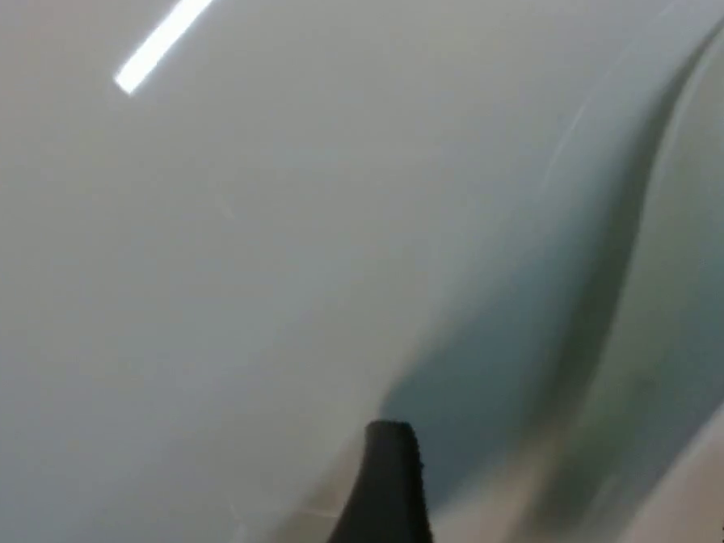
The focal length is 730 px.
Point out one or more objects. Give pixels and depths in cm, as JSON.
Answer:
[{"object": "spoon", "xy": [723, 254], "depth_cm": 12.6}]

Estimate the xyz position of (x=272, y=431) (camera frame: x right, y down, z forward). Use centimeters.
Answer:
(-1.5, 2.6, 11.9)

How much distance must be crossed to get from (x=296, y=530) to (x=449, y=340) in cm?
4.1

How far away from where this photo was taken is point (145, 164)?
0.11 metres

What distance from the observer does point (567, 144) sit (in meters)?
0.12

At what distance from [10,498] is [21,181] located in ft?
0.17

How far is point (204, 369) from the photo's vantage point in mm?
116

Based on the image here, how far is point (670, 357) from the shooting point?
12.8cm

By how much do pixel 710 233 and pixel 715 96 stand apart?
0.02 metres

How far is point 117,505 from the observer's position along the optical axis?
0.12 metres

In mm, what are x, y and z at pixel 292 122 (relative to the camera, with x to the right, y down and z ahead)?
(-11, -23, 113)

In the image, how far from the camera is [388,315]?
0.12m

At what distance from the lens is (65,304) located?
0.364 feet

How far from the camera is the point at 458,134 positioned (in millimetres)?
118

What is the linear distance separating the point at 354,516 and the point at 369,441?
20 millimetres
